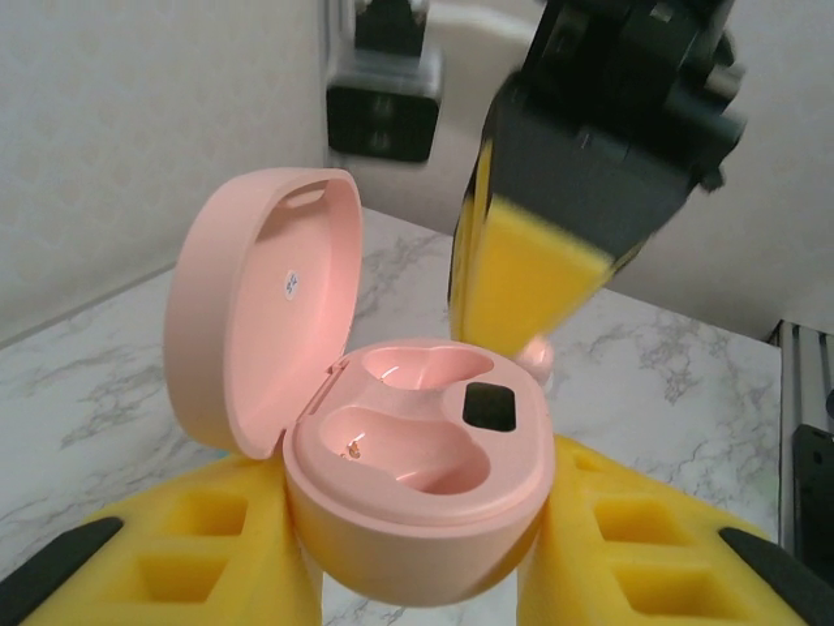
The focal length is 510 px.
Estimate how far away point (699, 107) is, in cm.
14.5
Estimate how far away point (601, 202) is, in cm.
13.7
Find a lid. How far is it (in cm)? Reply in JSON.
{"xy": [284, 303], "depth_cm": 12.1}
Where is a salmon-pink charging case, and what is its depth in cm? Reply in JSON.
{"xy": [415, 442], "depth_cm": 8.5}
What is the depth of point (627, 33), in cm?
13.9
